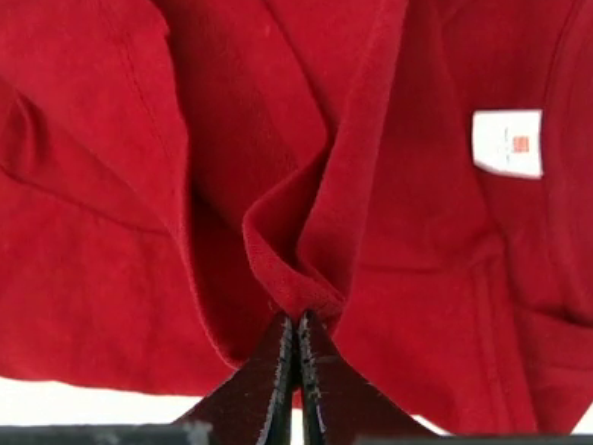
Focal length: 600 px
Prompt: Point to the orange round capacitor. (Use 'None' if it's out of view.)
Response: None

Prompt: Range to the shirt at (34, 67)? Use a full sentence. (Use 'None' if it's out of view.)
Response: Measured from the camera, the shirt at (34, 67) is 21.8 centimetres away.

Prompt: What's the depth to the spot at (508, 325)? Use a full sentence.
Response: The depth at the spot at (508, 325) is 24.0 centimetres.

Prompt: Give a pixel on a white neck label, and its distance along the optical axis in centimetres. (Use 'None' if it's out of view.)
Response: (507, 145), 22.7 centimetres

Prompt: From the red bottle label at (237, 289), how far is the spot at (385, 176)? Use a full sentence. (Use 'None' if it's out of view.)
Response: None

